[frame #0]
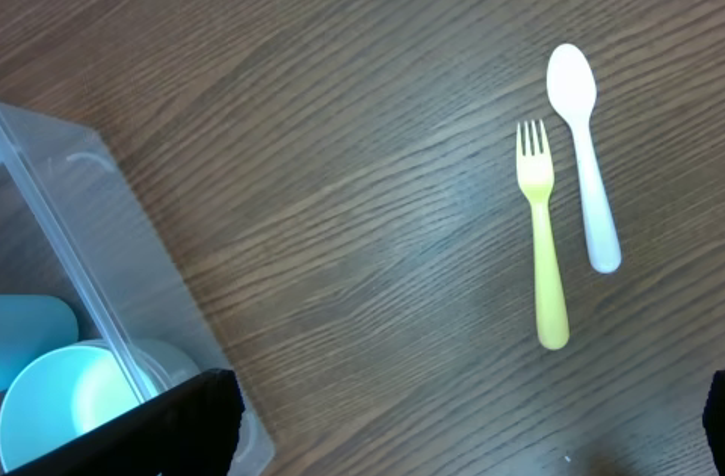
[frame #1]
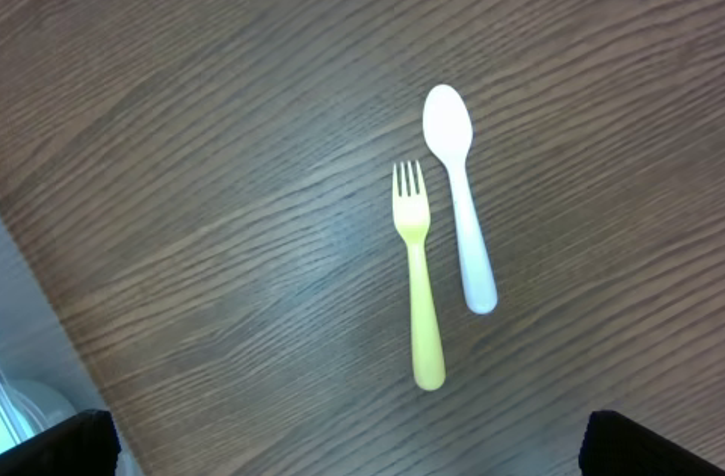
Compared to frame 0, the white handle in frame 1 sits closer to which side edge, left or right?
left
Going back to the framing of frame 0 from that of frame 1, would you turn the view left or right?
left
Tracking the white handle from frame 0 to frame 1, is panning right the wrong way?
yes
